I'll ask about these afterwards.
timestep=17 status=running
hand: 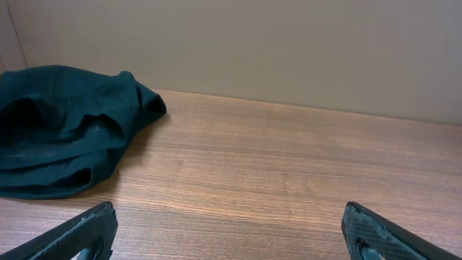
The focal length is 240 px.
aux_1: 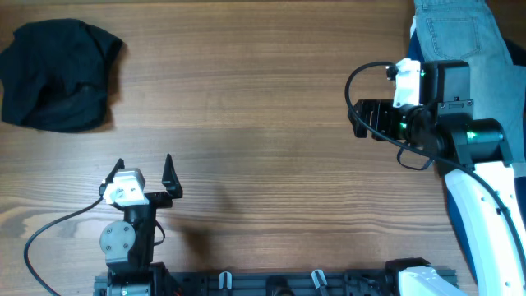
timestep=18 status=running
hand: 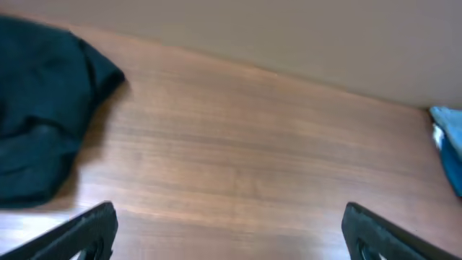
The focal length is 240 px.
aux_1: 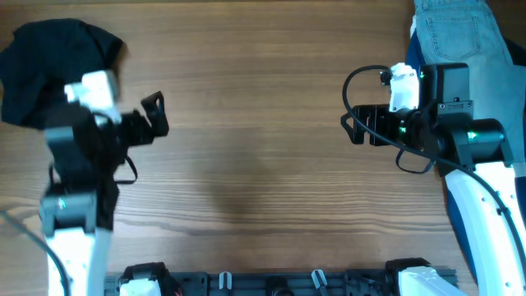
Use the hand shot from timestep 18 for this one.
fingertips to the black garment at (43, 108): 34.2 centimeters
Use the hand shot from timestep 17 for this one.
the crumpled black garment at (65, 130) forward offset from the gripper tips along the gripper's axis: 24.9 centimeters
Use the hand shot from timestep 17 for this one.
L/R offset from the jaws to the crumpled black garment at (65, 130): Left 25.5 centimeters
